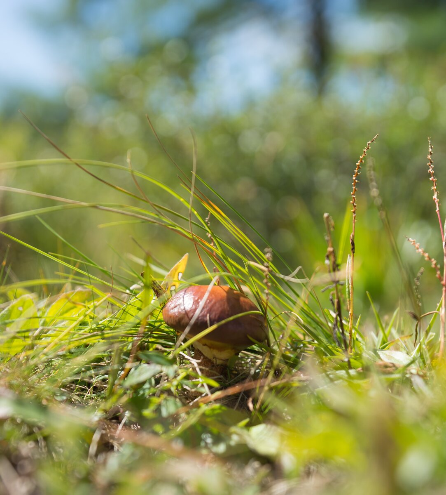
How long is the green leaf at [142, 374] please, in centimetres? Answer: Approximately 2.4 cm
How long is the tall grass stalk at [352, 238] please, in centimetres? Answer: Approximately 13.2 cm
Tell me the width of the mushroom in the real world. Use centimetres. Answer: Approximately 5.8 cm
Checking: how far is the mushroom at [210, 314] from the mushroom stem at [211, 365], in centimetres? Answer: Approximately 5.6 cm
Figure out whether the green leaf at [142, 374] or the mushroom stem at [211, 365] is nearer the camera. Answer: The green leaf
